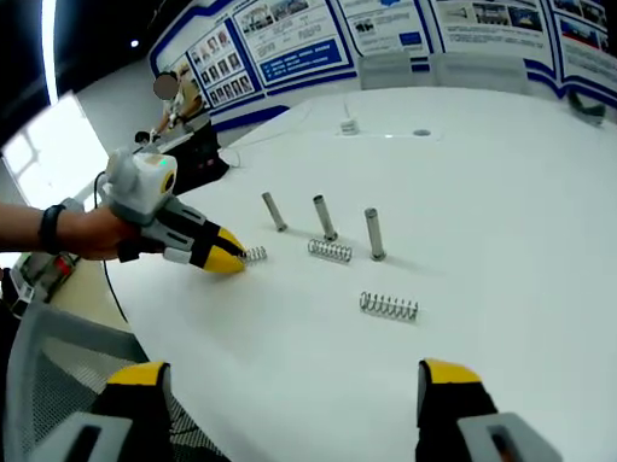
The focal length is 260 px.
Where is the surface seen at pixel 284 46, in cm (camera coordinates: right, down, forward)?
(-21.7, -190.6, 210.1)

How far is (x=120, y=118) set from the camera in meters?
3.158

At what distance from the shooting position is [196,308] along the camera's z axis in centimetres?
27.8

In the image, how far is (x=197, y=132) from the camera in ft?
7.060

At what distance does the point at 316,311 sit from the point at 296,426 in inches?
4.24

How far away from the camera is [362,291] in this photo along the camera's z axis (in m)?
0.231

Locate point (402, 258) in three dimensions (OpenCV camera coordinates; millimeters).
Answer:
(96, 27, 245)

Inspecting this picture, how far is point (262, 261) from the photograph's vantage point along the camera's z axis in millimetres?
310

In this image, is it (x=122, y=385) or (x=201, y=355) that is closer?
(x=122, y=385)

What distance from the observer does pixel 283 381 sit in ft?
0.594

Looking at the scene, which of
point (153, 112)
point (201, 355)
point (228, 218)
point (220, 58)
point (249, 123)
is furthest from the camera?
point (153, 112)

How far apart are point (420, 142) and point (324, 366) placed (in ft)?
1.418

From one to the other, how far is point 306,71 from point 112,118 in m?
3.377

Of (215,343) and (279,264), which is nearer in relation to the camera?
(215,343)

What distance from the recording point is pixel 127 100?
317.2 cm

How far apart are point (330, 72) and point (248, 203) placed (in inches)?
88.87

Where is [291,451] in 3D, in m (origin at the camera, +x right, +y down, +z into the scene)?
(-0.010, 0.158, 0.131)

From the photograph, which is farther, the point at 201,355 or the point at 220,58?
the point at 220,58

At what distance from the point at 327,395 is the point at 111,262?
1.944 ft

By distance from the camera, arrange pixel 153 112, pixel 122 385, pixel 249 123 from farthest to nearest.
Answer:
pixel 153 112 → pixel 249 123 → pixel 122 385

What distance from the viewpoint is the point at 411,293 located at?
0.692ft

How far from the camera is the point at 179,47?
270.5 centimetres

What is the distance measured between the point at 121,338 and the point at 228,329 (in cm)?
18.0
